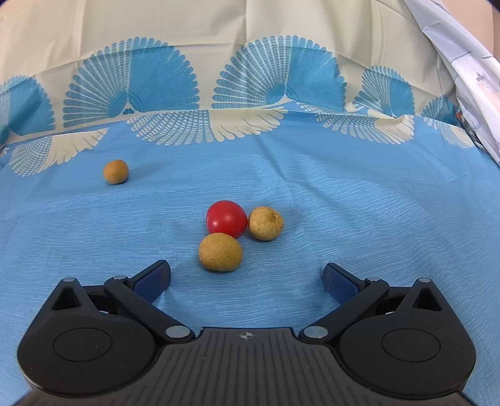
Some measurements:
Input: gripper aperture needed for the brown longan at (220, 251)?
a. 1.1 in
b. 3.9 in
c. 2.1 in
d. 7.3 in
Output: a
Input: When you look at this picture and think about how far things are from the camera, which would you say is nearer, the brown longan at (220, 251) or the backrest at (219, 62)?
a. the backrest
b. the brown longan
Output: b
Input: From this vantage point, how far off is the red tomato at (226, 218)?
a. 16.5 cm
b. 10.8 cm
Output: a
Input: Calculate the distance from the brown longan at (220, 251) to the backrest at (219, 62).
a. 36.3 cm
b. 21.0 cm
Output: a
